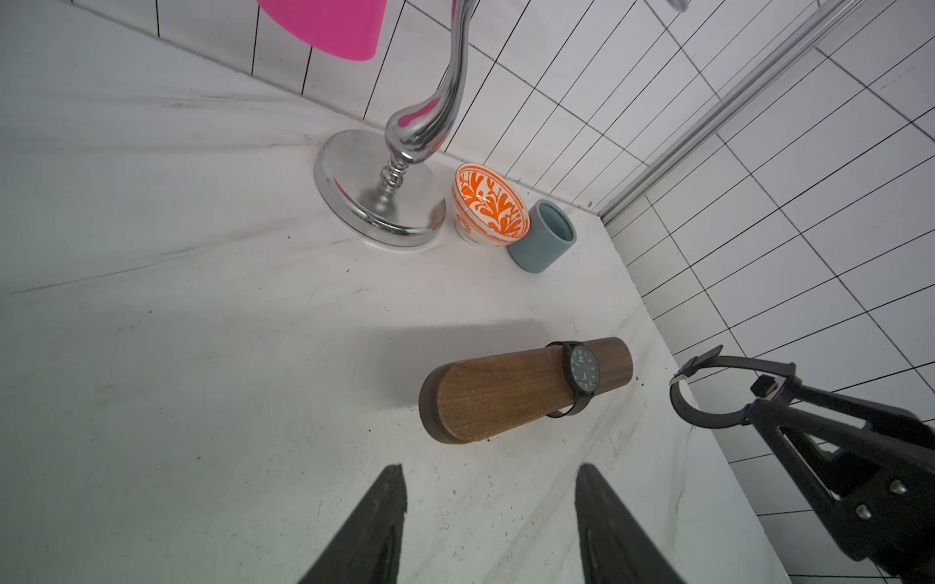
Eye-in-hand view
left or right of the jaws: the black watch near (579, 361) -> right
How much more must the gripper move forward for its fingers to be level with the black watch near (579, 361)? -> 17.5 centimeters
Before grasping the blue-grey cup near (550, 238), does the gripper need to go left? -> no
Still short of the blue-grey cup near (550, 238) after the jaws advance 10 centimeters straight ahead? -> yes
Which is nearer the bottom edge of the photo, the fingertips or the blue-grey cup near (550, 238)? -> the fingertips
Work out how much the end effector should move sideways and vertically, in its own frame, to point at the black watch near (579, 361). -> right 8.6 centimeters; down 9.6 centimeters
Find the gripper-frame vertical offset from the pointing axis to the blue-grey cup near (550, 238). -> down 4.5 centimeters
